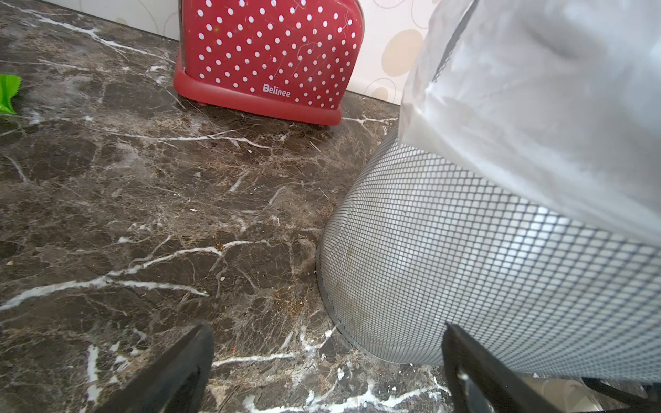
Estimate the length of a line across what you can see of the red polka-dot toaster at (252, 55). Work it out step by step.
Physical size ≈ 24.9 cm
Edge pixels: (179, 50), (354, 63)
Size in pixels = √((354 − 179)² + (63 − 50)²) = 175 px
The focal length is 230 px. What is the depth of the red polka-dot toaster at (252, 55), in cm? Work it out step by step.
Distance from the camera = focal length × physical size / size in pixels = 230 × 24.9 / 175 = 32.7 cm
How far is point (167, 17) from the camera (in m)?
0.41
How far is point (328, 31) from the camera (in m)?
0.33
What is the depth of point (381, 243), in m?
0.19
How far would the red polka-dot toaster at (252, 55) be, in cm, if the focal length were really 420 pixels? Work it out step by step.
Distance from the camera = focal length × physical size / size in pixels = 420 × 24.9 / 175 = 59.8 cm
